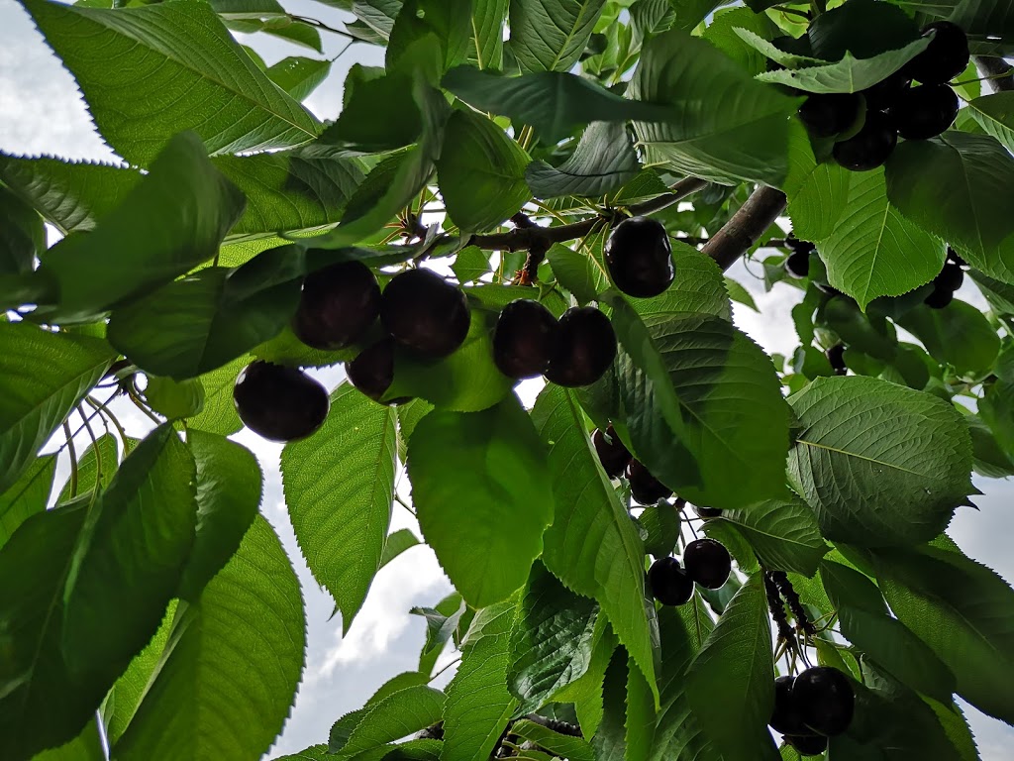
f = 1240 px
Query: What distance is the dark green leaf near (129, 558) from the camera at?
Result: The dark green leaf near (129, 558) sits about 0.287 meters away.
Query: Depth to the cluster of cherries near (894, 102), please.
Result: 0.407 meters or so.
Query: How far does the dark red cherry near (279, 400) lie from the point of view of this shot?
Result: It's roughly 0.332 meters from the lens.
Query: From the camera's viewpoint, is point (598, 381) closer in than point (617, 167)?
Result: No.
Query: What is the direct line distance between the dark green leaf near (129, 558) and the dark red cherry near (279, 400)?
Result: My estimate is 0.063 meters.
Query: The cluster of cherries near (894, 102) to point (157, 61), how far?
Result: My estimate is 0.236 meters.
